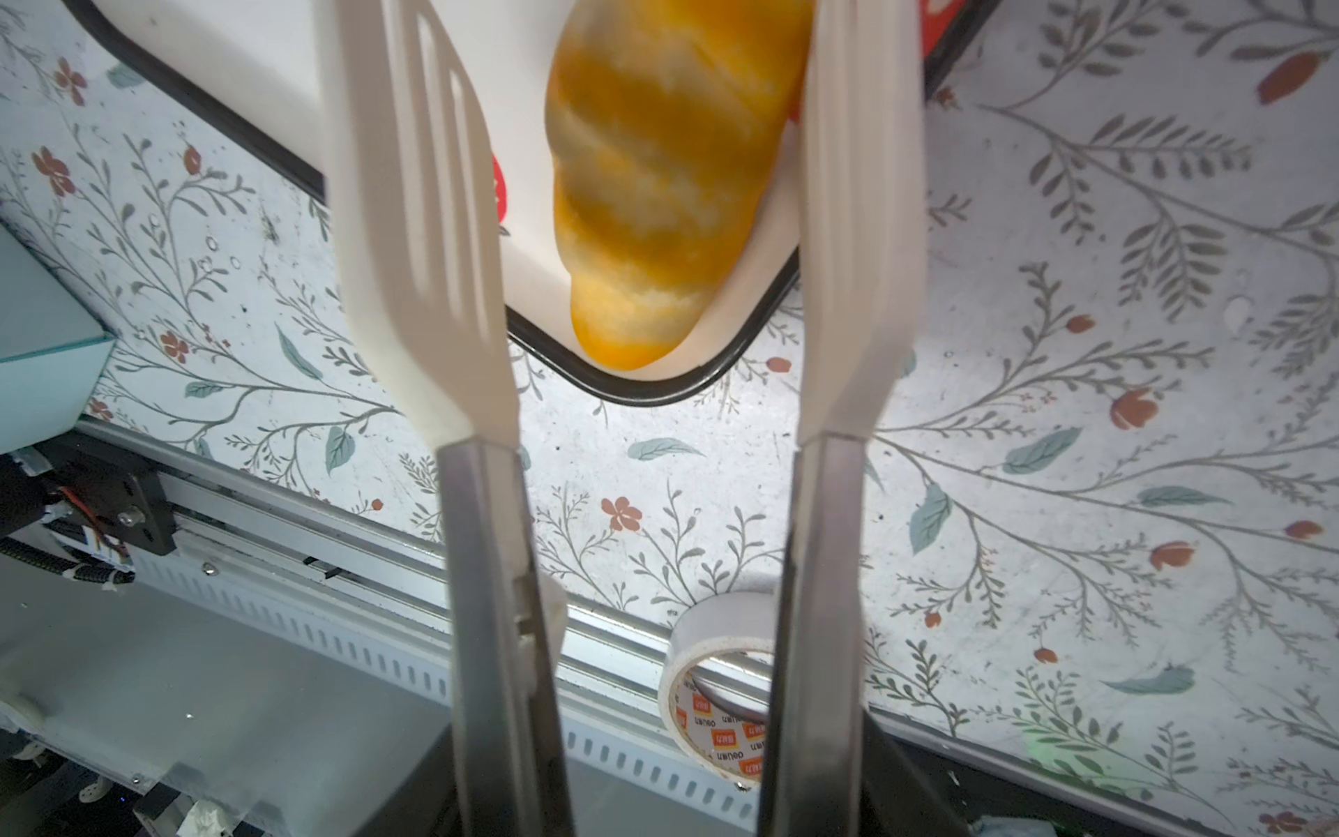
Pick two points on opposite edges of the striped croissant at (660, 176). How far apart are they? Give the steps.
Actual size ≈ 5.4 cm
Edge pixels: (552, 161), (765, 191)
Size in pixels = √((765 − 552)² + (191 − 161)²) = 215 px
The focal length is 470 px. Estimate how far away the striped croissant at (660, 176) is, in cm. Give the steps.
Depth = focal length × actual size ÷ size in pixels = 470 × 5.4 ÷ 215 = 11.8 cm
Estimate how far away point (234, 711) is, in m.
0.39
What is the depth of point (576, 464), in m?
0.20
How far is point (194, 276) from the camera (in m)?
0.21
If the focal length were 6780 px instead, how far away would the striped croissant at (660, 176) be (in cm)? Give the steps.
Depth = focal length × actual size ÷ size in pixels = 6780 × 5.4 ÷ 215 = 170.3 cm
